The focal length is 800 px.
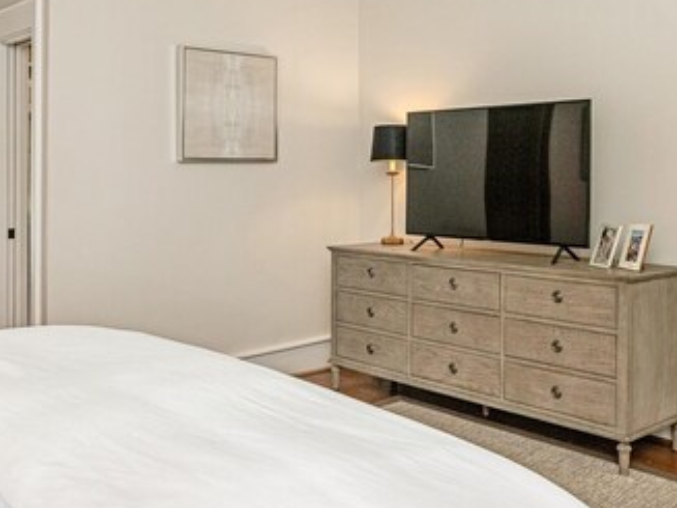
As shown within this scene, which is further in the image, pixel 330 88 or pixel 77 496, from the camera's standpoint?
pixel 330 88

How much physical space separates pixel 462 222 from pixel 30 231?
230cm

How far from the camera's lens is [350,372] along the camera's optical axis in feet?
16.2

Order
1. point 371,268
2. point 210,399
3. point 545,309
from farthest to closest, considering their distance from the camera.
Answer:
point 371,268 > point 545,309 > point 210,399

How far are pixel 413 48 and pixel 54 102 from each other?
2.03 m

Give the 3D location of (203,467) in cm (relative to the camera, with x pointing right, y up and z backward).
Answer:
(-21, -34, -136)

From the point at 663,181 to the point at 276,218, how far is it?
7.44ft

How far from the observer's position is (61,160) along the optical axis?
399 centimetres

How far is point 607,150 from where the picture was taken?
3756mm

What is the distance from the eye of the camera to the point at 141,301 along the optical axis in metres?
4.31

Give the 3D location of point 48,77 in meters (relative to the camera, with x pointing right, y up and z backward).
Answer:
(-1.38, 0.85, -3.94)

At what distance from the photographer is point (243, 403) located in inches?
68.7

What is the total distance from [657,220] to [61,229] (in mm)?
2828

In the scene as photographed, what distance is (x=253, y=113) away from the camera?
4.62 metres

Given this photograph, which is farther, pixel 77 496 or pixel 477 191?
pixel 477 191

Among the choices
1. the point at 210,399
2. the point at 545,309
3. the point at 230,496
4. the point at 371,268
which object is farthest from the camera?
the point at 371,268

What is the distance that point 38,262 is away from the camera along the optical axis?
403 cm

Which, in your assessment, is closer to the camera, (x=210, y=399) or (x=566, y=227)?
(x=210, y=399)

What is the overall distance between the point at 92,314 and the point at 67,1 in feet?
5.02

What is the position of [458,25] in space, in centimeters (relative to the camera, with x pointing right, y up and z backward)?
(69, 130, -443)

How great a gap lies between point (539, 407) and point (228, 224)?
2.02 m

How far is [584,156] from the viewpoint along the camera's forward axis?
11.8 ft

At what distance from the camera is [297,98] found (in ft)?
15.9
